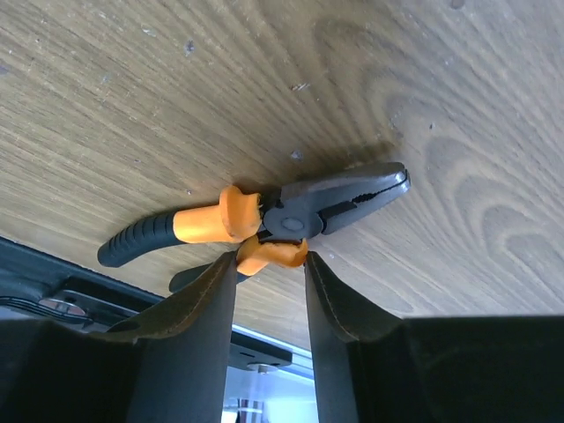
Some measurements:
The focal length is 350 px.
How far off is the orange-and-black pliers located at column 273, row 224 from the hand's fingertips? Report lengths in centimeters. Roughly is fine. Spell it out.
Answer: Three centimetres.
